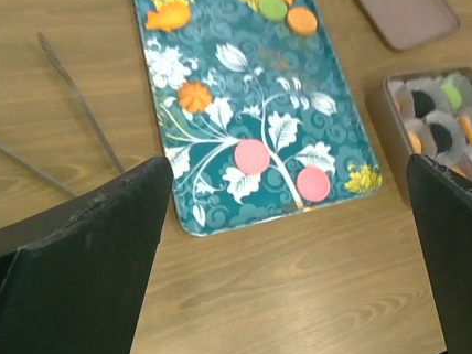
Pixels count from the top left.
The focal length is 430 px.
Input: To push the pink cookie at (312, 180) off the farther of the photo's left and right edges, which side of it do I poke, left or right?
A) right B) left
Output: A
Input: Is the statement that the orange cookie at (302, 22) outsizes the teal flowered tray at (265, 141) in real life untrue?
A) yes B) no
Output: A
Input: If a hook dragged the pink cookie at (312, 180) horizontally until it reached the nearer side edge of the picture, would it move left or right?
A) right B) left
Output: A
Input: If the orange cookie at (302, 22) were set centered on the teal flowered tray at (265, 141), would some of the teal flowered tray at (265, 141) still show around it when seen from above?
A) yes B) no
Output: A
